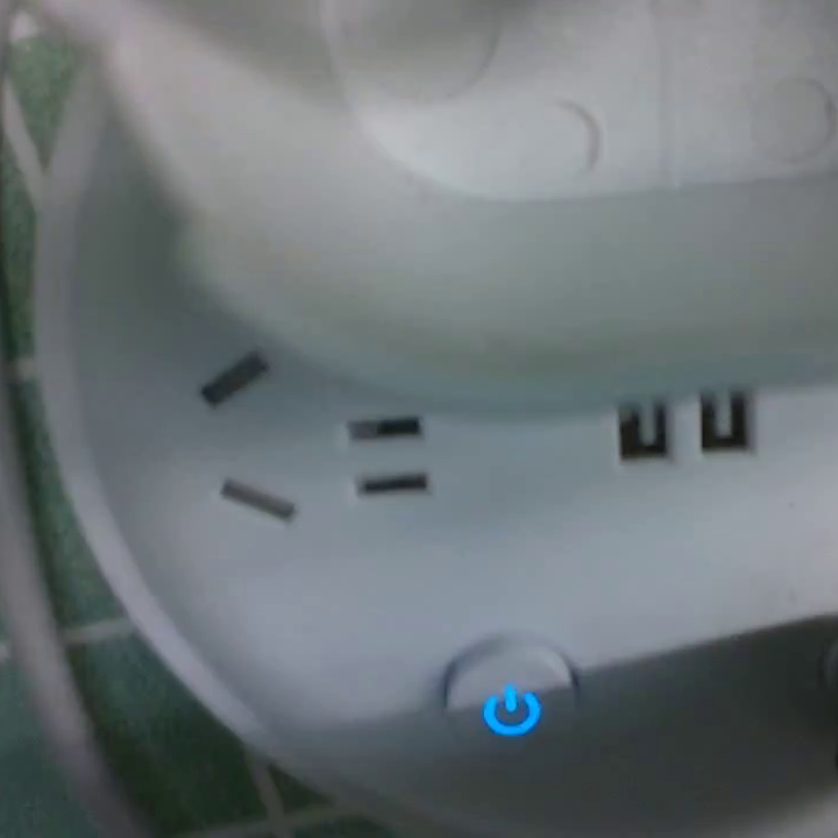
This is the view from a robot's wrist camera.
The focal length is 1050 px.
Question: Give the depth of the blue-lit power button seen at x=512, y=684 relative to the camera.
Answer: around 12.0cm

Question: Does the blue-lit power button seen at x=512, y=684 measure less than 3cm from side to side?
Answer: yep

